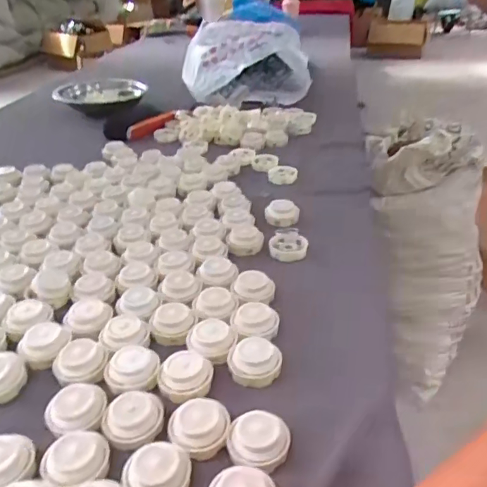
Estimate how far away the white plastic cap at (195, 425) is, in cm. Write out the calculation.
Edges: (167, 429), (229, 429)
Actual span ≈ 6.4 cm
Span in pixels = 229 - 167 = 62 px
Focal length ≈ 490 px
Distance from the camera = focal length × actual span / span in pixels = 490 × 6.4 / 62 = 50.6 cm
